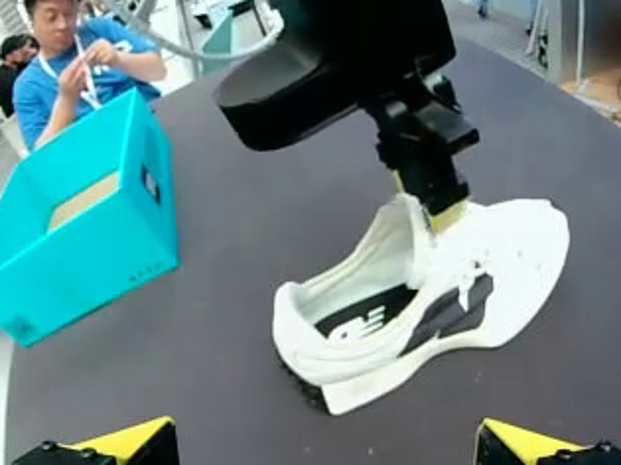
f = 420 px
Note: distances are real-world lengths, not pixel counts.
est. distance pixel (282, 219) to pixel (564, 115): 43.8 cm
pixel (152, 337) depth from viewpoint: 45.6 cm
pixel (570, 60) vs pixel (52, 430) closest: pixel (52, 430)
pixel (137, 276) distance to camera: 51.4 cm
